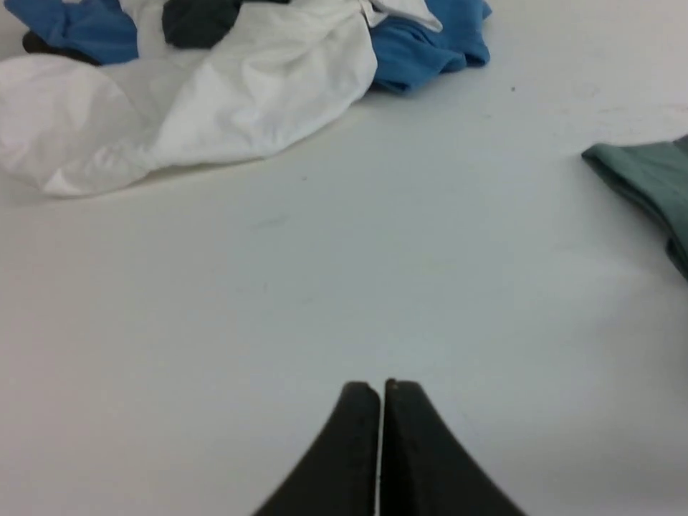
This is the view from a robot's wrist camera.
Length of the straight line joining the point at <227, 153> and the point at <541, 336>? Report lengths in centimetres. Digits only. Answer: 23.3
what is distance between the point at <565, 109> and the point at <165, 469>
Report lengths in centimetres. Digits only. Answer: 35.0
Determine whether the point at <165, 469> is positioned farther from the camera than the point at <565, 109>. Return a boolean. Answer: False
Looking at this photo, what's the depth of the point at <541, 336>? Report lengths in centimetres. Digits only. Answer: 28.3
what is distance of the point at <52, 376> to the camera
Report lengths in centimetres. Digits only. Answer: 29.0
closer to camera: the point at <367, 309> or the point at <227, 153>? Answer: point at <367, 309>
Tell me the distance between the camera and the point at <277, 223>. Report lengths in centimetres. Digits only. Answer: 36.8
